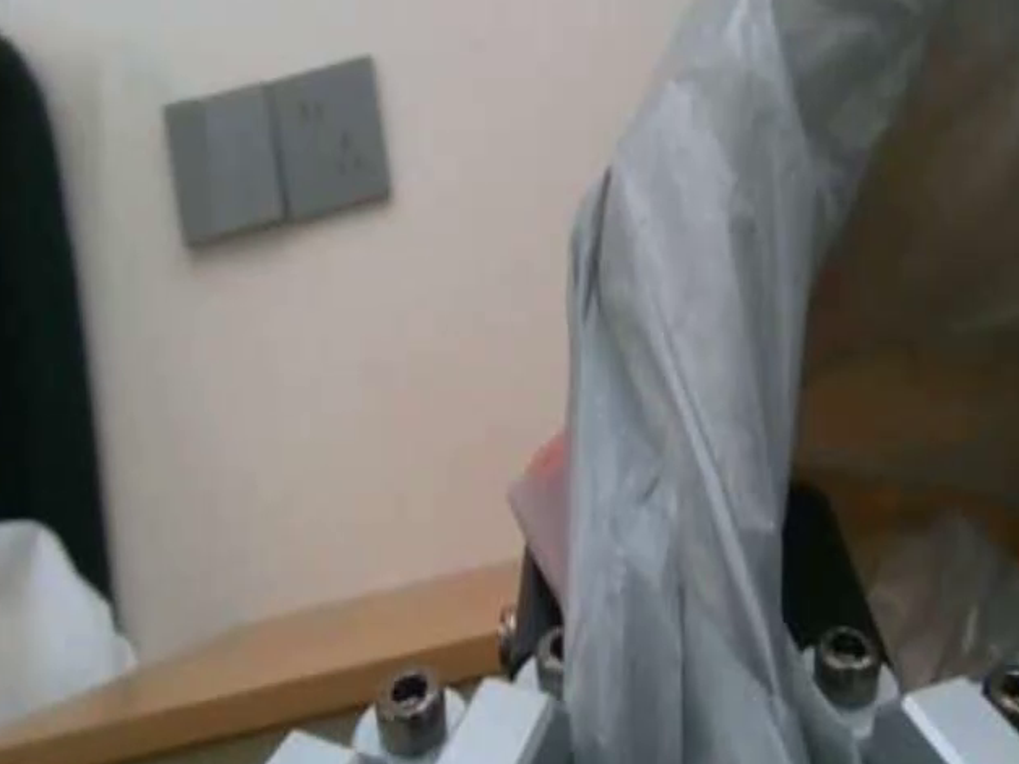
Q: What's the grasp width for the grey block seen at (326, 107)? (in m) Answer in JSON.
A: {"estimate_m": 0.083}
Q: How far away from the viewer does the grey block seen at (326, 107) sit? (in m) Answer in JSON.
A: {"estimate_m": 0.640}
